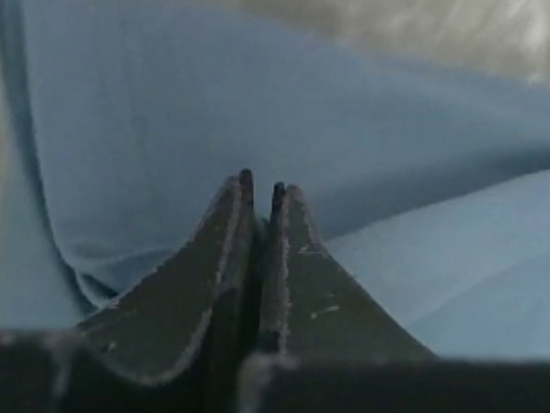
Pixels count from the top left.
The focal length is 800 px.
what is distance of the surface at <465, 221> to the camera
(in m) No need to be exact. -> 0.26 m.
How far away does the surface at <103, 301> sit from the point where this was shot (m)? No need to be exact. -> 0.22 m.
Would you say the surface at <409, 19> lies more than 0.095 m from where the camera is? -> Yes.
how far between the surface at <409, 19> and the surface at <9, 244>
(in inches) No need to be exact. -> 5 in.
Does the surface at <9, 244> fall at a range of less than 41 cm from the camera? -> Yes.
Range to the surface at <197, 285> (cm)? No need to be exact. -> 10 cm.
